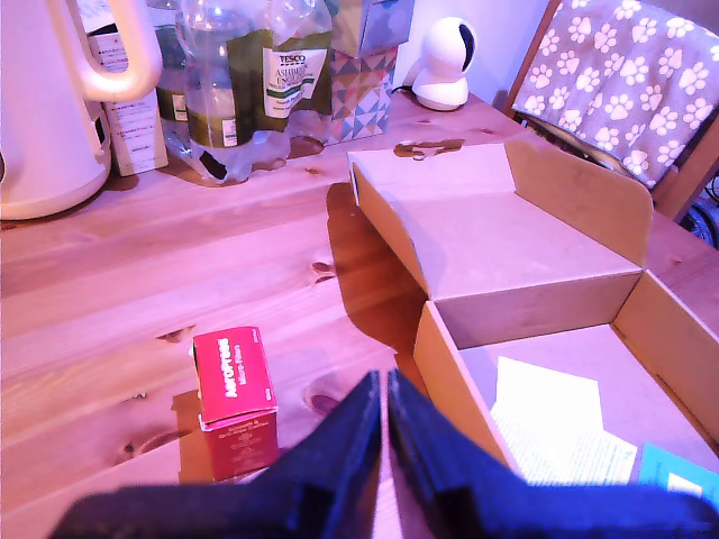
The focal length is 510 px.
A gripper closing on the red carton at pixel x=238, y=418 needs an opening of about 0.039 metres.
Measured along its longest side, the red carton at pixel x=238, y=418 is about 0.092 metres.
